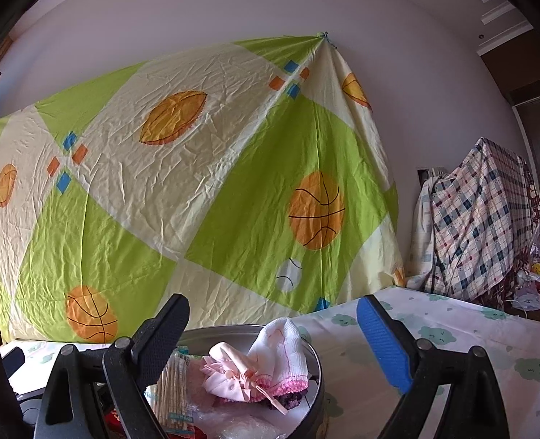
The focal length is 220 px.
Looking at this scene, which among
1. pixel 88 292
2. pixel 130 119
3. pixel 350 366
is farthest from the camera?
pixel 130 119

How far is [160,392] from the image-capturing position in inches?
5.68

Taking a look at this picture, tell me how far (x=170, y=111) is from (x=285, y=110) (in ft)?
0.813

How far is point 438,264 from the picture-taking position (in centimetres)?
46.4

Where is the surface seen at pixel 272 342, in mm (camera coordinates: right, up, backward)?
(3, -136, -219)

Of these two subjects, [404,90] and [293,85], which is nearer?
[293,85]

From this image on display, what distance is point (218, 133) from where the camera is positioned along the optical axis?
0.419 meters

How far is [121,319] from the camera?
0.356m

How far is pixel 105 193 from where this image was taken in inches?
13.84

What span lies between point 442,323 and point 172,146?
0.584 meters

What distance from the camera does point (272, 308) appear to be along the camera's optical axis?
43.9cm

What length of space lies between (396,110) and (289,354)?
71.9cm

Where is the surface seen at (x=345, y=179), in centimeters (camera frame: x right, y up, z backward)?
(17.0, 9.2, -48.1)

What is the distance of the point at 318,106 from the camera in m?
0.485

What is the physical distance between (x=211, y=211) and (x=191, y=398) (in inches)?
12.44

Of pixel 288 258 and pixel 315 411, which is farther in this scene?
pixel 288 258

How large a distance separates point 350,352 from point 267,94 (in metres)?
0.528

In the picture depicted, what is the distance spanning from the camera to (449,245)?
17.85 inches

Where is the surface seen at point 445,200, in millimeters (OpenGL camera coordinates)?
(485, 62, -472)

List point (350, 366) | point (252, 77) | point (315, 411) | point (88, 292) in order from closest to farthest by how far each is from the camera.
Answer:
point (315, 411) → point (350, 366) → point (88, 292) → point (252, 77)

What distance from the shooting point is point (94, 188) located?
344 mm

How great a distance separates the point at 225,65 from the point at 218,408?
24.65 inches
